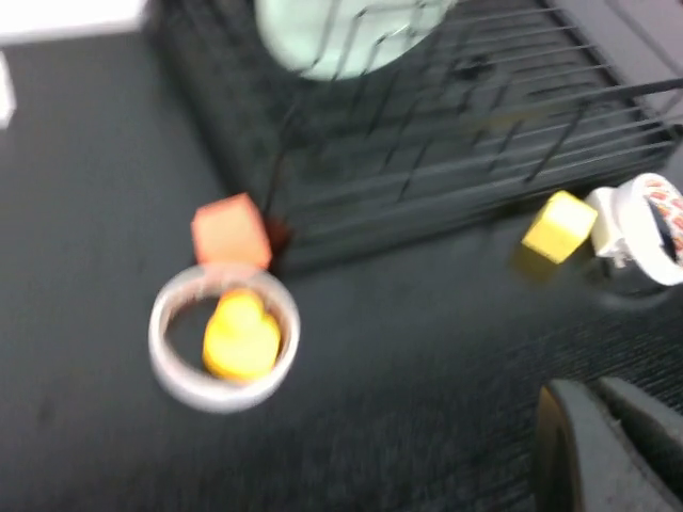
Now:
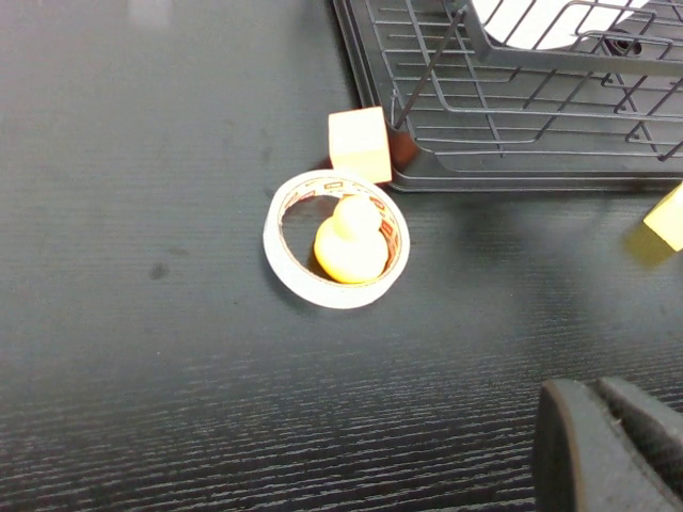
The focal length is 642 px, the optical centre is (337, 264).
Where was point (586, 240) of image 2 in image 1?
[471, 274]
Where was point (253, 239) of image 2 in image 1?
[139, 357]
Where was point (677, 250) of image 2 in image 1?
[558, 262]
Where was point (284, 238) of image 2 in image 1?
[171, 349]
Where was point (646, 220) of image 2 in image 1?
[523, 241]
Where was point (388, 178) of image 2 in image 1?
[268, 258]
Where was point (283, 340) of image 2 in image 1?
[186, 455]
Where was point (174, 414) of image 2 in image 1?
out of view
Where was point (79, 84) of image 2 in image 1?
out of view
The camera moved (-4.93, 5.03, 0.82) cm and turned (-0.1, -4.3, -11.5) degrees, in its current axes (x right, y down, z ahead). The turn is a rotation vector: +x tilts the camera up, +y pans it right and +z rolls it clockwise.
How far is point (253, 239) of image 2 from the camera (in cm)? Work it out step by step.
Match in image 1: (139, 357)
Lens distortion: small
With the camera's turn undone = (139, 357) rotated by (0.1, 4.3, 11.5) degrees = (176, 318)
Disparity in y = 318 − 239 = 79 px
Pixels from centre = 318 − 264 = 54 px
Depth = (focal length × move down − pixels from centre × move ahead) / disparity = (642 × 5.03 − 54 × 0.82) / 79 = (3229.26 − 44.28) / 79 = 3184.98 / 79 = 40.3 cm
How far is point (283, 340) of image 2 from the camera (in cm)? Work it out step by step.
Match in image 1: (186, 455)
Lens distortion: small
With the camera's turn undone = (186, 455) rotated by (0.1, 4.3, 11.5) degrees = (202, 422)
Disparity in y = 422 − 340 = 82 px
Pixels from centre = 422 − 264 = 158 px
Depth = (focal length × move down − pixels from centre × move ahead) / disparity = (642 × 5.03 − 158 × 0.82) / 82 = (3229.26 − 129.56) / 82 = 3099.7 / 82 = 37.8 cm
